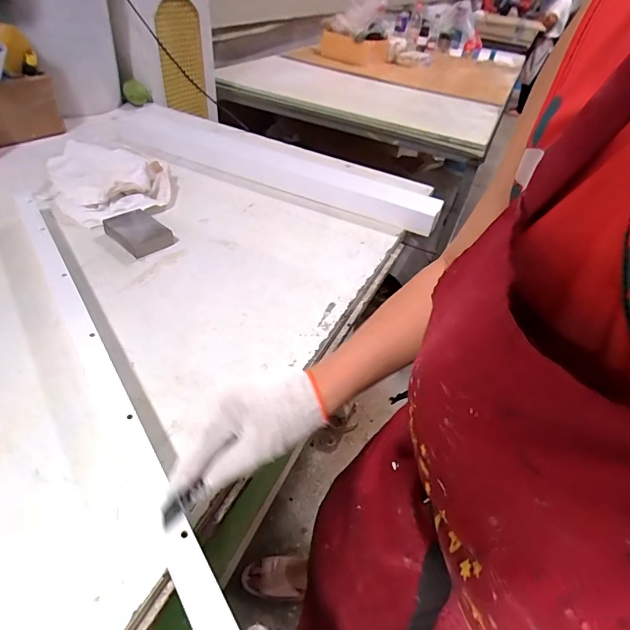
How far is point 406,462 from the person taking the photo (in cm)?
36.6

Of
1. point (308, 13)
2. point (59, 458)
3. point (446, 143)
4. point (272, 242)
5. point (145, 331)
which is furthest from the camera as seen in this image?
point (308, 13)

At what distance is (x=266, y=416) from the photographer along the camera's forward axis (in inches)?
12.90

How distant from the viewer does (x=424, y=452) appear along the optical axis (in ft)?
0.809

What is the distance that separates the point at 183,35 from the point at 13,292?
1213 millimetres

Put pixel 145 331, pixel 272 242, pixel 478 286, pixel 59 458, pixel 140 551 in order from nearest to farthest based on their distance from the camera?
pixel 478 286
pixel 140 551
pixel 59 458
pixel 145 331
pixel 272 242

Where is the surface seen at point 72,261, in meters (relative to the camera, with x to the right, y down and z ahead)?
(-0.377, -0.084, 0.624)

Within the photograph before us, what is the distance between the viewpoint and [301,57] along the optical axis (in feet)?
6.771

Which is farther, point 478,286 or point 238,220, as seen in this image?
point 238,220

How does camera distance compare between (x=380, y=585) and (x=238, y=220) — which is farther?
(x=238, y=220)

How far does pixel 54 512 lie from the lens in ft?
1.197

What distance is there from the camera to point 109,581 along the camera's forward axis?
329mm

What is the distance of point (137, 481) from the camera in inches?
14.57

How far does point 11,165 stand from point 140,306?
59.7cm

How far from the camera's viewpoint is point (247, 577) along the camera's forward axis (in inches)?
41.34

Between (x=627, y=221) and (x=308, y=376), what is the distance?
0.251 meters

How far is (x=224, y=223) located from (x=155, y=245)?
0.139m

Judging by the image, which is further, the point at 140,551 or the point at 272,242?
the point at 272,242

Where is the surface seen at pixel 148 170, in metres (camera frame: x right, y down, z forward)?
(-0.338, -0.293, 0.812)

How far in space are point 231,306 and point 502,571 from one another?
474 mm

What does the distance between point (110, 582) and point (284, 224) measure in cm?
59.2

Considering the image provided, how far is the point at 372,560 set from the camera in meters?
0.386

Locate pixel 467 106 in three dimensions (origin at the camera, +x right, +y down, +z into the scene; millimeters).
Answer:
(653, -889, 1711)
